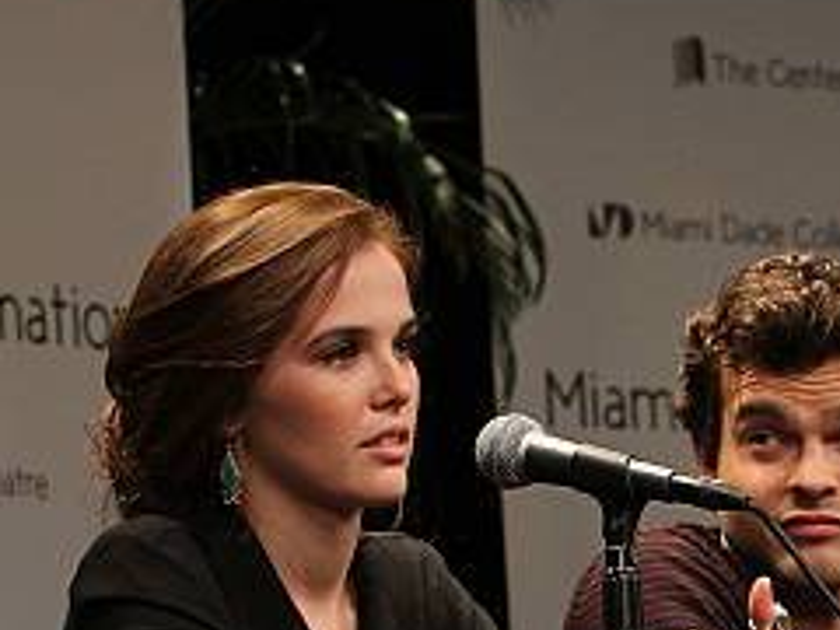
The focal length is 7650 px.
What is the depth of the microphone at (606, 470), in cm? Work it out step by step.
Opposite edges: (477, 466), (746, 496)
Real size across the view ≈ 20.7 cm
Size in the image = sqrt((746 - 477)^2 + (496 - 466)^2) = 271 px
Distance from the camera = focal length * real size / size in the image = 7650 * 20.7 / 271 = 584.3 cm
